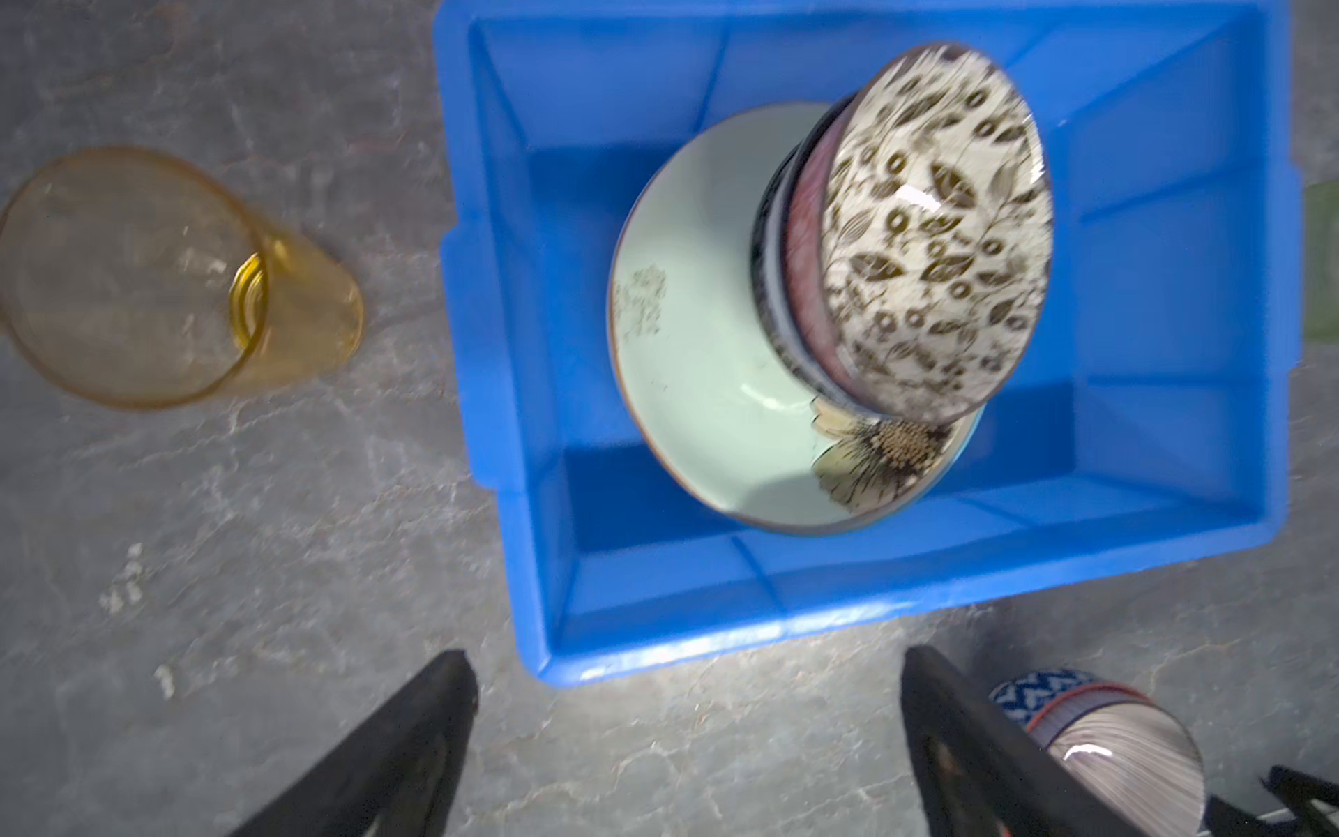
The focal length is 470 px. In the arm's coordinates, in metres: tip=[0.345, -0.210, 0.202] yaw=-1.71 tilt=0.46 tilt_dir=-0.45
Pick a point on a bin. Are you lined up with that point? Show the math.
Bin: pixel (905, 602)
Going straight down, the gripper lands at: (625, 494)
Gap right in the image: about 0.115 m
Gap up in the image: about -0.029 m
Image right, in the arm's axes = (cos(yaw), sin(yaw)) = (cos(-1.71), sin(-1.71)) = (-0.139, -0.990)
Image up, in the arm's axes = (-sin(yaw), cos(yaw)) = (0.990, -0.139)
Move = gap right * image right + gap up * image up = 0.115 * (-0.139, -0.990) + (-0.029) * (0.990, -0.139) = (-0.045, -0.110) m
New position = tip + move = (0.345, -0.210) + (-0.045, -0.110) = (0.300, -0.320) m
Distance to move = sqrt((-0.045)^2 + (-0.110)^2) = 0.119 m
Lined up (within 0.02 m)? 0.119 >= 0.02, so no
